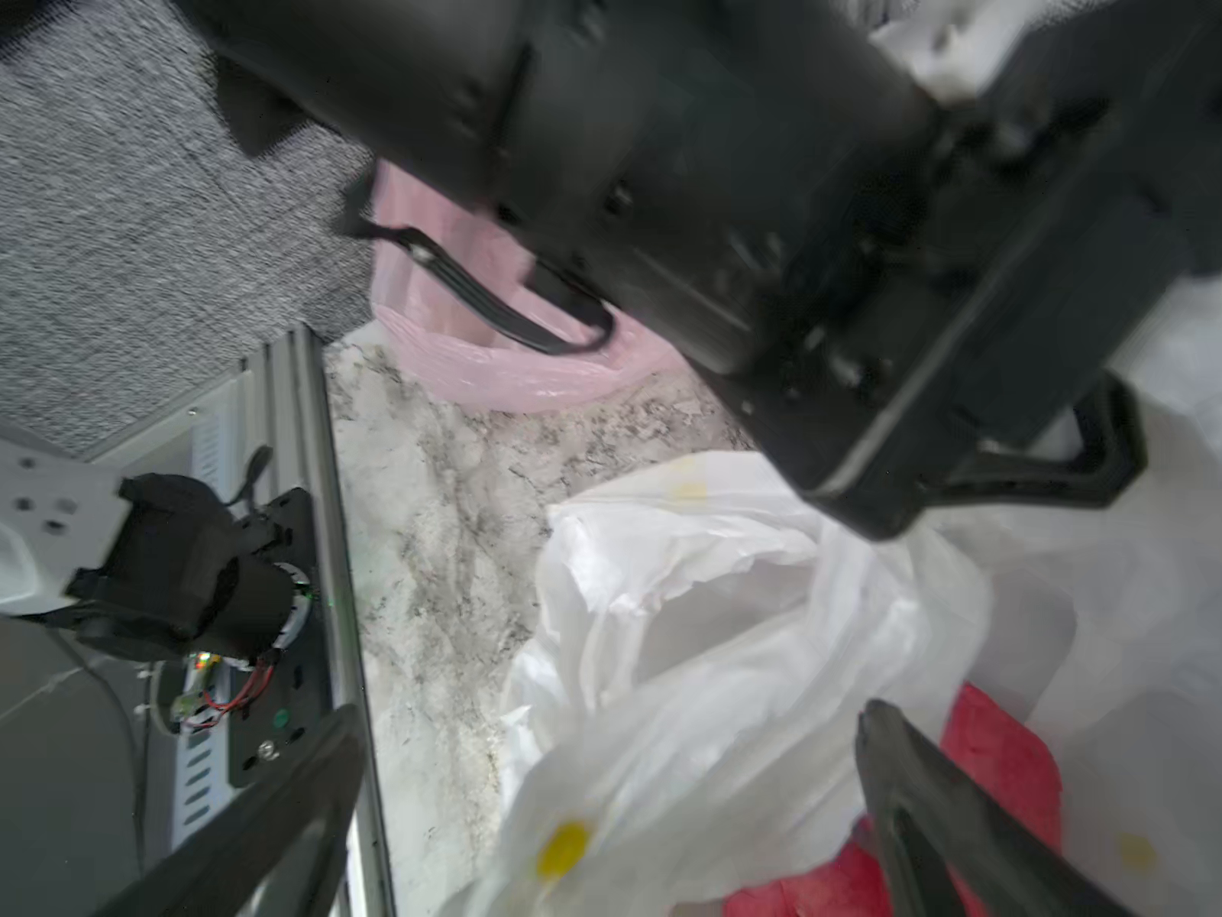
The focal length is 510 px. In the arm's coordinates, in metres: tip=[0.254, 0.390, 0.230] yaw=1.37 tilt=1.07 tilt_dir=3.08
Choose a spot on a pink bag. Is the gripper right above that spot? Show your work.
Pink bag: pixel (462, 361)
Spot straight below the gripper: (715, 787)
Error right in the picture ~ -0.164 m
Error up in the picture ~ 0.263 m
Picture right, in the arm's axes = (cos(yaw), sin(yaw)) = (cos(1.37), sin(1.37)) = (0.199, 0.980)
Picture up, in the arm's axes = (-sin(yaw), cos(yaw)) = (-0.980, 0.199)
Move = error right * picture right + error up * picture up = -0.164 * (0.199, 0.980) + 0.263 * (-0.980, 0.199) = (-0.290, -0.108) m
Goal = tip + move = (0.254, 0.390) + (-0.290, -0.108) = (-0.036, 0.282) m
Length of the move = sqrt((-0.290)**2 + (-0.108)**2) = 0.309 m
Lined up (within 0.02 m)? 0.309 >= 0.02, so no
